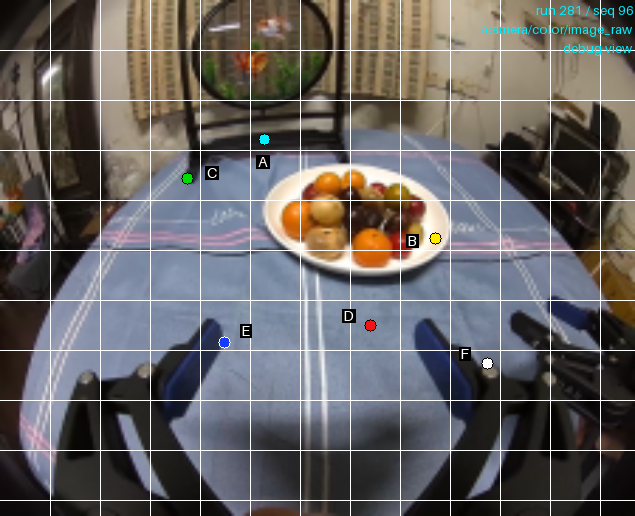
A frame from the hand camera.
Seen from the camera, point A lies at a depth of 50.5 centimetres.
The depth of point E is 20.5 centimetres.
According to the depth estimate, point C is 45.5 centimetres from the camera.
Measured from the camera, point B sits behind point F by 11.6 centimetres.
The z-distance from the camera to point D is 22.3 centimetres.
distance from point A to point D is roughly 46.4 centimetres
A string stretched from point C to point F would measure 58.8 centimetres.
